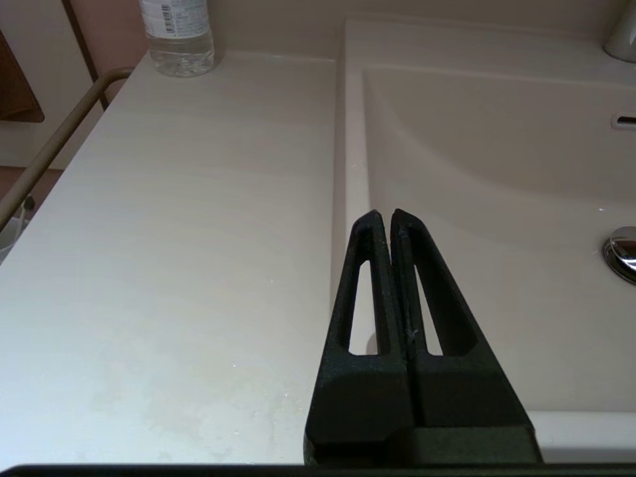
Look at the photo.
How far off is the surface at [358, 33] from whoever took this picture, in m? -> roughly 0.451 meters
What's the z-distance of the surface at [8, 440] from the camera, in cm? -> roughly 22.3 centimeters
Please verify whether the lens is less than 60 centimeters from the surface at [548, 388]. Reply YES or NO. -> YES
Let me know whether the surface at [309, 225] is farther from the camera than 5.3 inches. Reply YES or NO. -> YES
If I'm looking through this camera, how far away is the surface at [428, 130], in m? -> roughly 0.431 meters
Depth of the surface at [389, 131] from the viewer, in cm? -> roughly 42.6 centimeters
